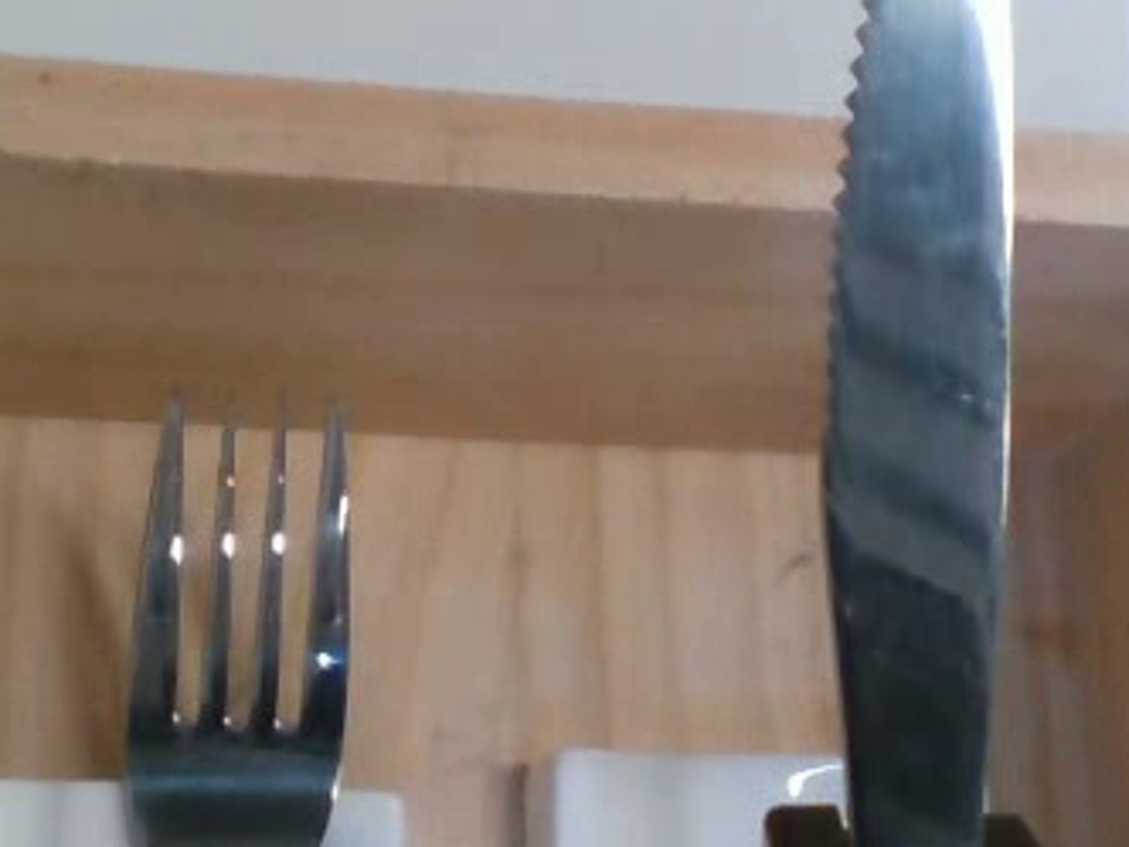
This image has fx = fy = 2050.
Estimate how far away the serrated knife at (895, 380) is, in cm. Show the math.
Real size ≈ 1.4 cm
Edges: (829, 379), (1009, 383)
Size in the image = √((1009 − 829)² + (383 − 379)²) = 180 px
Depth = focal length × real size / size in the image = 2050 × 1.4 / 180 = 15.9 cm
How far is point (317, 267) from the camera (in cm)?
31.2
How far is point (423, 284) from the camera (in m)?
0.317
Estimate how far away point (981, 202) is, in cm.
15.7
